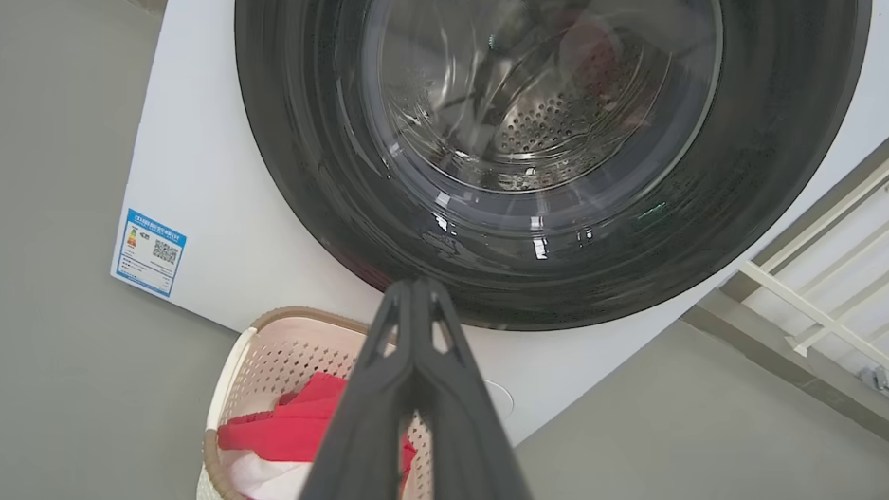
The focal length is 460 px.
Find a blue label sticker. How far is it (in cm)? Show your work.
Pixel: (149, 251)
Opposite edges: (120, 244), (179, 262)
Size in pixels = sqrt((179 - 120)**2 + (262 - 244)**2) = 62 px
Actual size ~ 6.6 cm
Depth = focal length * actual size / size in pixels = 460 * 6.6 / 62 = 49.0 cm
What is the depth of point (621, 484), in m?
0.689
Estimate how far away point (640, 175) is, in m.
0.405
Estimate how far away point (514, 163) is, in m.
0.427
